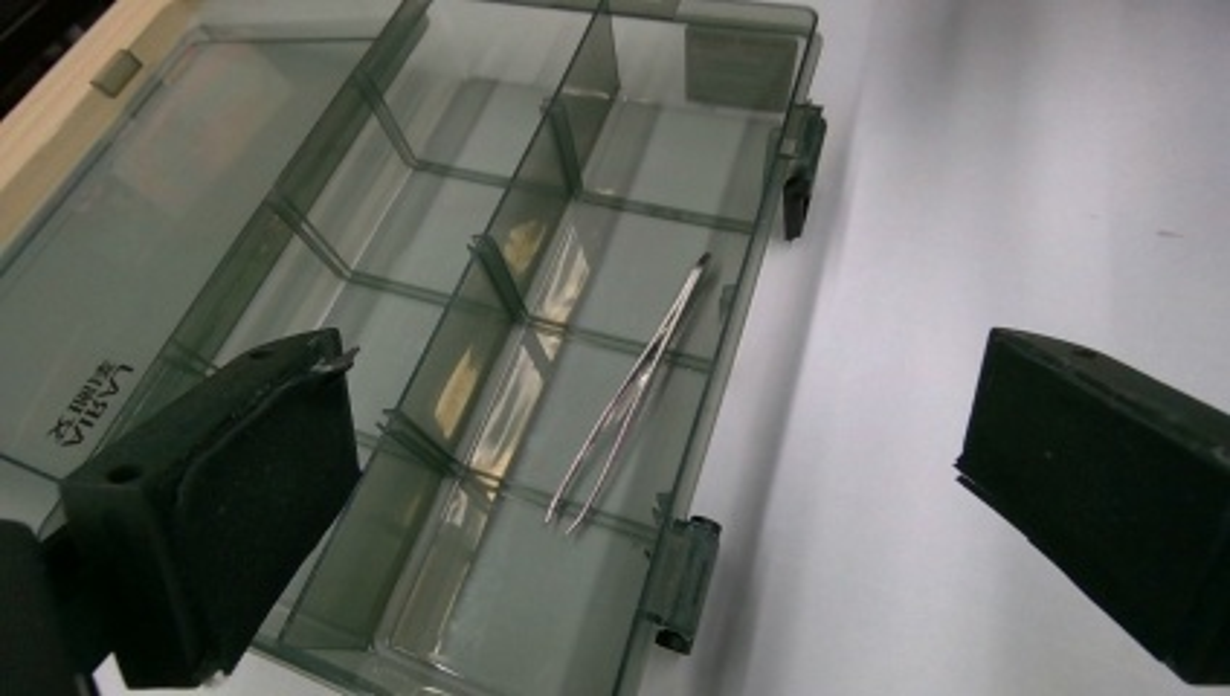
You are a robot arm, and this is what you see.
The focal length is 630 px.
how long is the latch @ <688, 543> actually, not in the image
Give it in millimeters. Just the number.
26
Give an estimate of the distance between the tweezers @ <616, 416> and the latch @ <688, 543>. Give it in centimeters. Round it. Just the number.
5
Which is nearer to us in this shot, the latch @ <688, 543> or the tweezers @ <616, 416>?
latch
